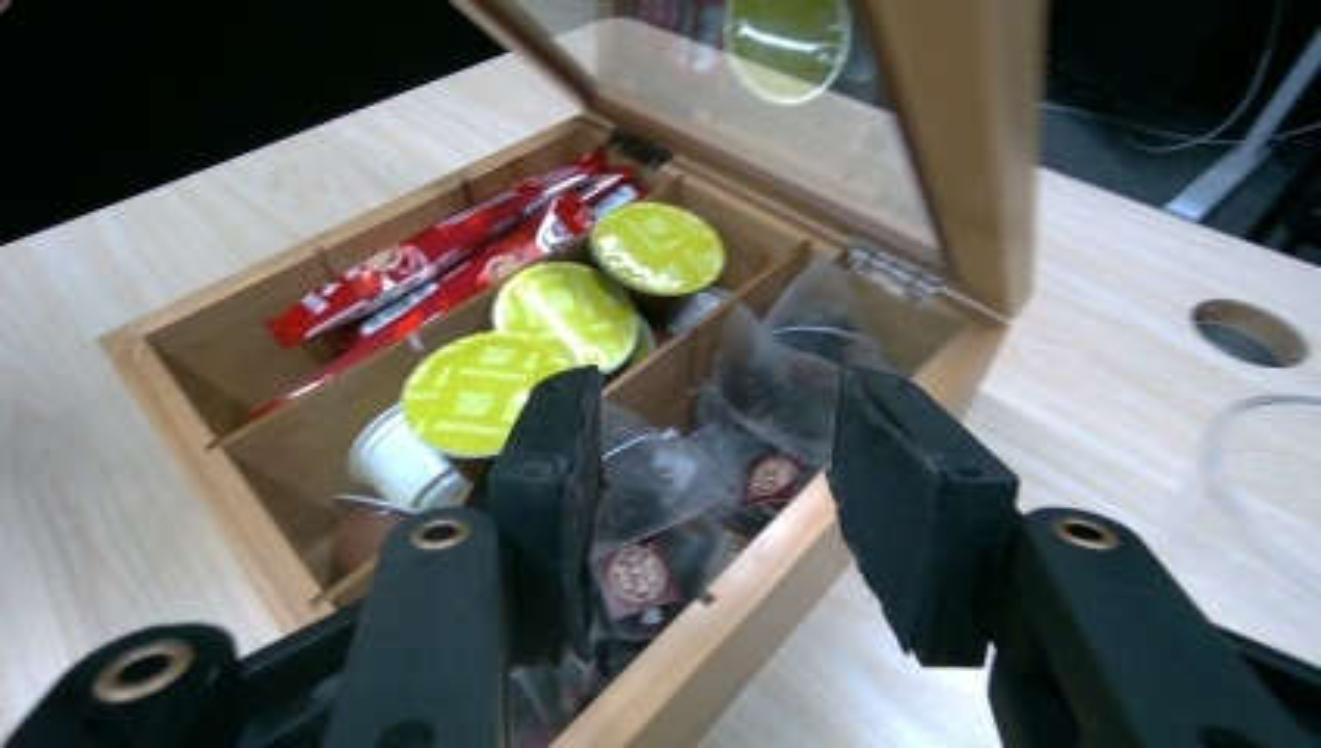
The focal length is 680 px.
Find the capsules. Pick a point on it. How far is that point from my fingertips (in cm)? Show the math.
Where the fingertips would meet: at (712, 413), depth ≈ 11.2 cm
Capsules: at (568, 313), depth ≈ 25.0 cm
Ahead = object depth - fingertip depth = 25.0 - 11.2 = 13.8 cm
Right of the fingertips ≈ -4.2 cm
Down from the fingertips ≈ -2.9 cm
Distance = √(ahead² + right² + down²) = √(13.8² + (-4.2)² + (-2.9)²) = 14.7 cm
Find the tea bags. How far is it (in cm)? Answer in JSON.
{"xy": [749, 406], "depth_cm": 22.5}
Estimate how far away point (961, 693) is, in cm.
22.4
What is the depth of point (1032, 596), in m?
0.064
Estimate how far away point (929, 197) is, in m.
0.168
